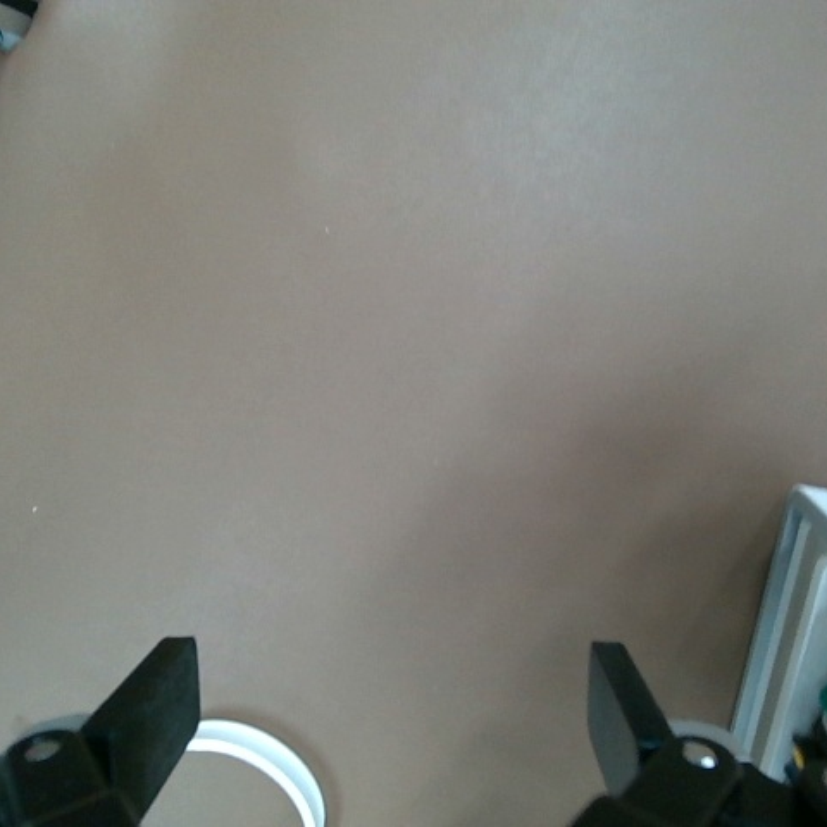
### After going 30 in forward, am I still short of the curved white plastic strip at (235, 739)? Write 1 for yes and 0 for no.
0

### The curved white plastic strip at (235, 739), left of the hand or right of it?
left

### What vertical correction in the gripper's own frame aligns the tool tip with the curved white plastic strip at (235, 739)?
9.4 in down

